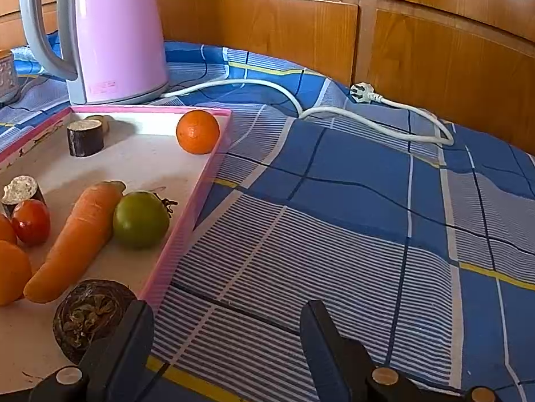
In the picture, would the blue checked cloth seen at <473, 264> be moved right or left to get to the carrot? Answer in JSON. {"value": "left"}
Keeping the dark wrinkled fruit seen at <92, 310> where it is, which way must the blue checked cloth seen at <473, 264> be moved to reach it, right or left? Answer in JSON. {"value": "left"}
Someone wants to drag the pink kettle to the orange seen at <197, 127>. Do they drag it right or left in the picture? Answer in JSON. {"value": "right"}
Considering only width, is the orange seen at <197, 127> narrow enough to pass between fingers opened to 9 centimetres? Answer in JSON. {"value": true}
Image-space vertical direction needed to move the blue checked cloth seen at <473, 264> onto the orange seen at <197, 127>: up or down? Answer in JSON. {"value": "up"}
